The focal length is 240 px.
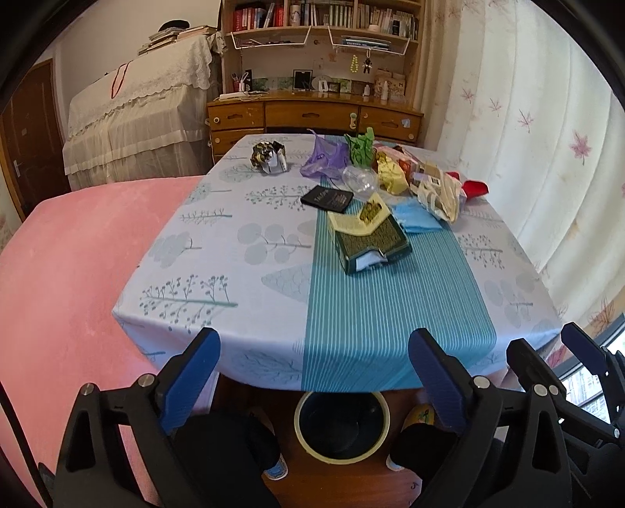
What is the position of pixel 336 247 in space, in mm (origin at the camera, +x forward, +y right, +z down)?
(295, 31, -20)

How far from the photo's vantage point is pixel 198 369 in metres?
0.086

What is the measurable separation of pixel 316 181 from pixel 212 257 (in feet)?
0.824

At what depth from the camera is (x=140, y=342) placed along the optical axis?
9.99 inches

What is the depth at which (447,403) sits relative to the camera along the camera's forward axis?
0.068 meters

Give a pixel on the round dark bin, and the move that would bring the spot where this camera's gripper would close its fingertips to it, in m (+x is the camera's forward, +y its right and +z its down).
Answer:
(341,425), offset (0.546, 0.102, 0.510)

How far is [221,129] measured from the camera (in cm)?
113.6

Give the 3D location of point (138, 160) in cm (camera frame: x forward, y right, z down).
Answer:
(114.2, -110.9, -66.5)

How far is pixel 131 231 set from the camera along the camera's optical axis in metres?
0.545

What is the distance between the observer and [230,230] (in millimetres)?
331

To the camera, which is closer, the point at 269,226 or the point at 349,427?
the point at 269,226

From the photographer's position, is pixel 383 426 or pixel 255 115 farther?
pixel 255 115

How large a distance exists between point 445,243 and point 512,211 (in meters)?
0.403

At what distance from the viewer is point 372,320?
238 millimetres

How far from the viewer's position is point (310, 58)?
1188mm

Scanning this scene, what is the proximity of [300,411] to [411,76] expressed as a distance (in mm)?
1750

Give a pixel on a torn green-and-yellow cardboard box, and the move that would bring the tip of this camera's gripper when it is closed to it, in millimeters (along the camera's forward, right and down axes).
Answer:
[372,241], offset (153, 73, -62)

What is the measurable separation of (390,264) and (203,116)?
143.5 centimetres
